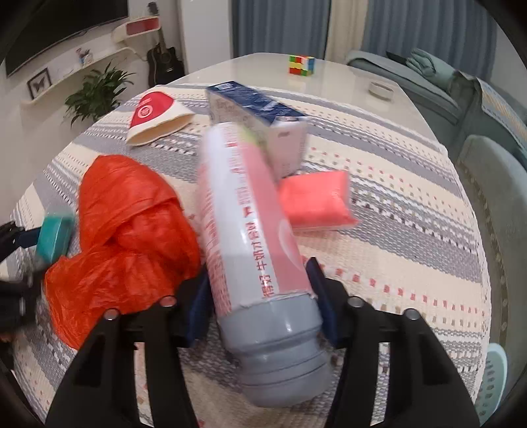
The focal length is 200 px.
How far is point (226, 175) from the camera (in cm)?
10.5
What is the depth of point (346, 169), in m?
0.190
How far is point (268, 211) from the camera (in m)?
0.097
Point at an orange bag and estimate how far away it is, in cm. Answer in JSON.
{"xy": [140, 249], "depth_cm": 8.4}
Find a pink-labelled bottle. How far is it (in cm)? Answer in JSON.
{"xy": [269, 321], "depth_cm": 6.6}
